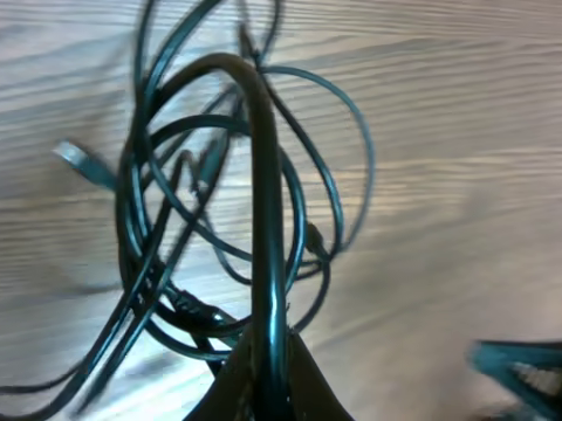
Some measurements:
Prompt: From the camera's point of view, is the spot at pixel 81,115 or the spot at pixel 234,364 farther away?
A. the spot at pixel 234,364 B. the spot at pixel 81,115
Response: B.

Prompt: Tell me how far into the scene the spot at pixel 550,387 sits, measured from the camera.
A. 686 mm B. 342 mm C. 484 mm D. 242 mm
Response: D.

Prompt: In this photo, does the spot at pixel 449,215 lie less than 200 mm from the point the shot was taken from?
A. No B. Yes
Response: A.

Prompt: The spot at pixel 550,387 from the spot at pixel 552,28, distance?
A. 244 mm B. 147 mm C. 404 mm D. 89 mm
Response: C.

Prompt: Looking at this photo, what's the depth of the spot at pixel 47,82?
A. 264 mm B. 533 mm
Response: A.

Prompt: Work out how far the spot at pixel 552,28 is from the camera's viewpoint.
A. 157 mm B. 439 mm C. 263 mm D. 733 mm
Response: B.

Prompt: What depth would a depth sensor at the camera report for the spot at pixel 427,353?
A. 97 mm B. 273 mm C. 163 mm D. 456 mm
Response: D.

